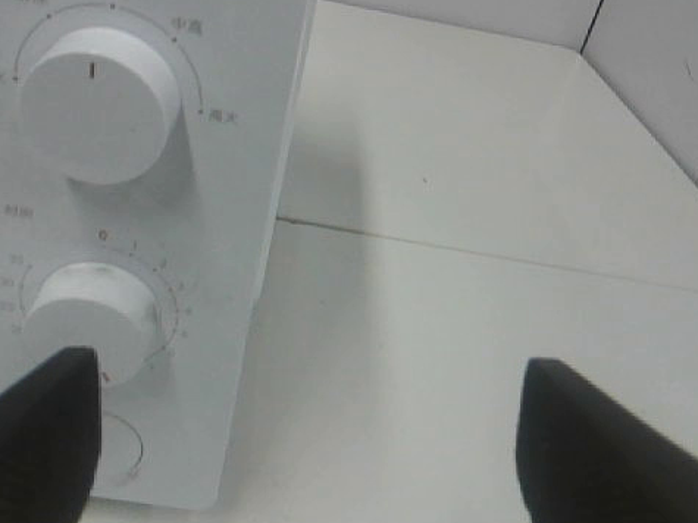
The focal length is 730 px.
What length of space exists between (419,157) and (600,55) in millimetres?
385

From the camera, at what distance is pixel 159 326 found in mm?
228

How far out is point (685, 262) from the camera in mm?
569

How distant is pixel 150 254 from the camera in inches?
8.44

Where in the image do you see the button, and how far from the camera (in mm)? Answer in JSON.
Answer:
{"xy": [115, 448], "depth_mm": 258}

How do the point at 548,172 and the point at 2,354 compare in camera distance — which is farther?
the point at 548,172

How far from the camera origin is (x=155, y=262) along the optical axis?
0.709 ft

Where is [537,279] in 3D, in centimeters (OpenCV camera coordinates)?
(12.7, 1.2, 50.5)

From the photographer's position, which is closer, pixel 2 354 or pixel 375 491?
pixel 2 354

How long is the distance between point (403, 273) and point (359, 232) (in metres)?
0.048

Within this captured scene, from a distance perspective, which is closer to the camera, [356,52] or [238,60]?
[238,60]

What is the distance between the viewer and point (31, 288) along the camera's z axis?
220mm

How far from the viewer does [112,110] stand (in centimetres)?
17.3

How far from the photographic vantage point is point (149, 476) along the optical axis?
0.876ft

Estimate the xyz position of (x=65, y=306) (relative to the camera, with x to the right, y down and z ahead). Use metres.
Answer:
(-0.080, 0.013, 0.206)

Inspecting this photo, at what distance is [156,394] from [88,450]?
0.456 ft

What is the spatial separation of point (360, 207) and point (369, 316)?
11.8cm

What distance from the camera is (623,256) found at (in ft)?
1.820
